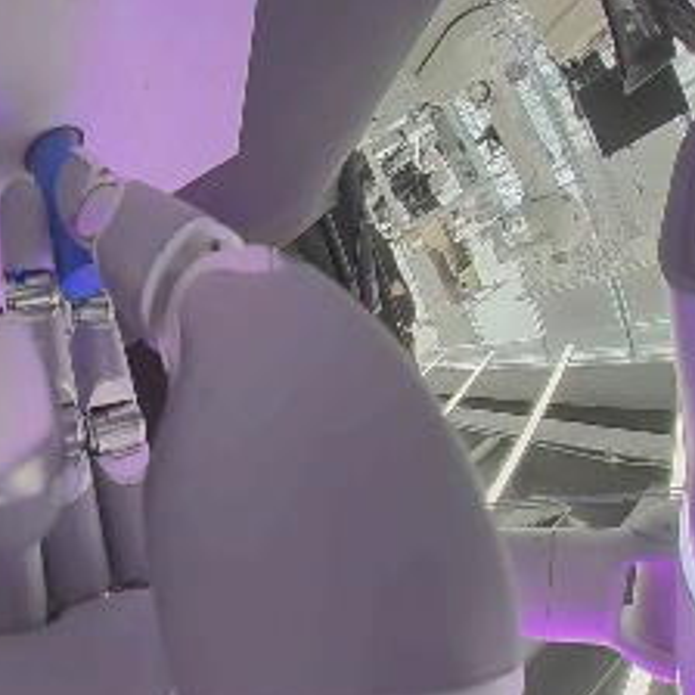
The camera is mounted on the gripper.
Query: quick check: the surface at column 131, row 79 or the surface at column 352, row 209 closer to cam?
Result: the surface at column 131, row 79
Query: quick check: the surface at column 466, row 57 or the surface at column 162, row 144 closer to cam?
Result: the surface at column 162, row 144
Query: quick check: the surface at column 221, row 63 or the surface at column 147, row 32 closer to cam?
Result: the surface at column 147, row 32
